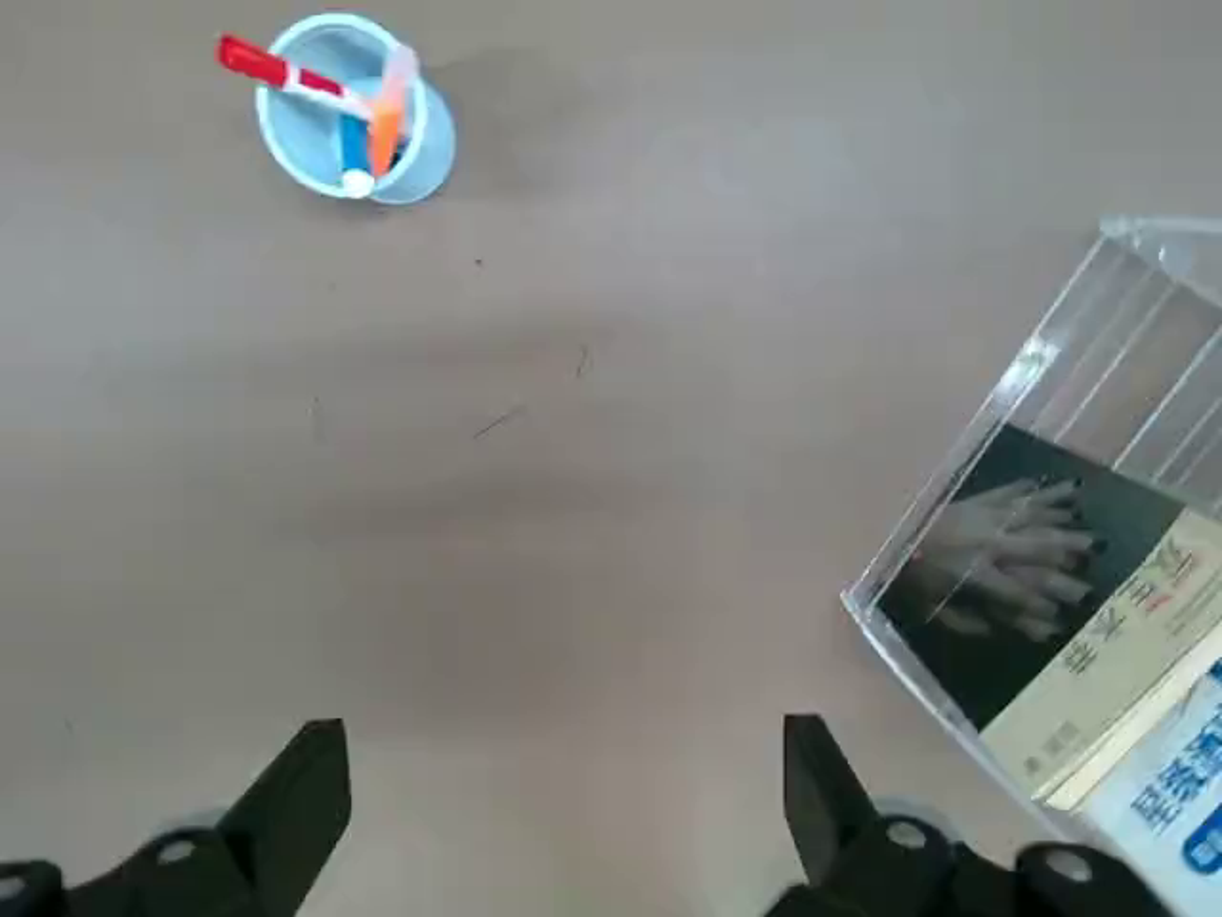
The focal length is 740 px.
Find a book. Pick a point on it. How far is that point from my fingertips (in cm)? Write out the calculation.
Where the fingertips would meet: at (573, 720), depth ≈ 15.6 cm
Book: at (1054, 597), depth ≈ 41.8 cm
Forward = object depth − fingertip depth = 41.8 − 15.6 = 26.2 cm
Right of the fingertips ≈ 26.0 cm
Down from the fingertips ≈ 2.2 cm
Total distance = √(forward² + right² + down²) = √(26.2² + 26.0² + 2.2²) = 37.0 cm
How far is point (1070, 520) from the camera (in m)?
0.433
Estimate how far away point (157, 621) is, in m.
0.581
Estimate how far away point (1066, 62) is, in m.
0.460
